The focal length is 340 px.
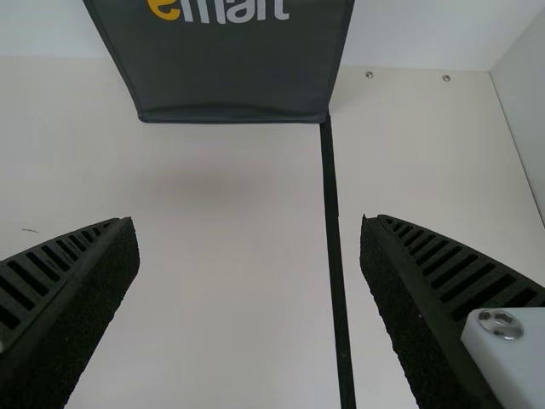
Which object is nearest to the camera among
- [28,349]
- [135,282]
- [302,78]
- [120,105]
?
[28,349]

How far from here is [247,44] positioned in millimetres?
392

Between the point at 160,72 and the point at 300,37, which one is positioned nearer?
the point at 300,37

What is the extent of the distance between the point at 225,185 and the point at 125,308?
206 millimetres

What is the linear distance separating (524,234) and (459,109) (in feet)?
0.752

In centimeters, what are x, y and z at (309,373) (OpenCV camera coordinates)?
(4.2, 19.7, 38.7)

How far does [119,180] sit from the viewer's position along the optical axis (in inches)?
18.91

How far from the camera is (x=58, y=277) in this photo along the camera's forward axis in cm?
8.1

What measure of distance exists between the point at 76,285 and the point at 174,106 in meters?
0.462

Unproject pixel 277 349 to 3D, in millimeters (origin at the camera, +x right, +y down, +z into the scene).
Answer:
(5, 173, 396)

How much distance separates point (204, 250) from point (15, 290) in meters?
0.370

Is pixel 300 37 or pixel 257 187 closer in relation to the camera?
pixel 300 37

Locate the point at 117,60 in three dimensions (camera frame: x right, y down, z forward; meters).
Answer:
(-0.199, -0.184, 0.426)

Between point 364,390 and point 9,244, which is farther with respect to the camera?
point 9,244

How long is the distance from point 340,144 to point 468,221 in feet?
0.715

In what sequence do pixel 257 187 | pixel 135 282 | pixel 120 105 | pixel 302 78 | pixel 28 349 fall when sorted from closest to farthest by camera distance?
pixel 28 349, pixel 135 282, pixel 302 78, pixel 257 187, pixel 120 105

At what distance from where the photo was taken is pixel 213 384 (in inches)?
14.84

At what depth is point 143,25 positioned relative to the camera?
37.1cm

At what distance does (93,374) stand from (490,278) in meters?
0.430

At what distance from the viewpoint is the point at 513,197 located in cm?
50.1

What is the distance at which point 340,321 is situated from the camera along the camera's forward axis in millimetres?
413

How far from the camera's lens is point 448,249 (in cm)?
8.8

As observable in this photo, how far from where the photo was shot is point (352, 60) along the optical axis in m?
0.589
